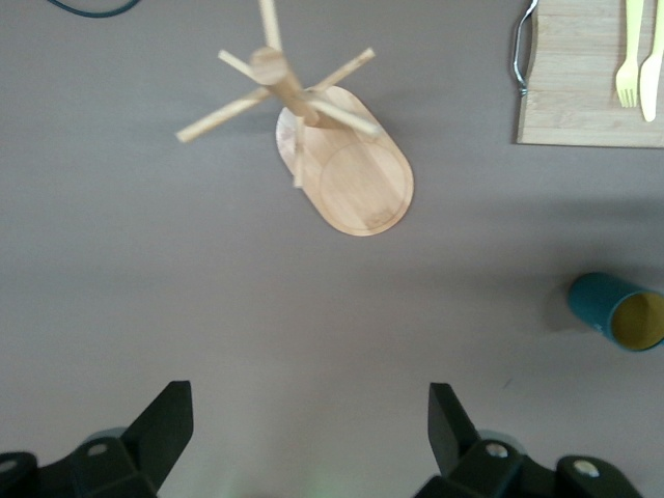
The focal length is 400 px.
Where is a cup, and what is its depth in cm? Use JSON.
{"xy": [639, 322], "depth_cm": 53.3}
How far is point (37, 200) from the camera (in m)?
0.578
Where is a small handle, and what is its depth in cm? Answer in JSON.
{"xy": [522, 82], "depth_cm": 52.0}
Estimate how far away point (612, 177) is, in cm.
55.1
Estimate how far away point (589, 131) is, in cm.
52.3
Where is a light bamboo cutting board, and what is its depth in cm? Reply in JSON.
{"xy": [571, 106], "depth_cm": 51.7}
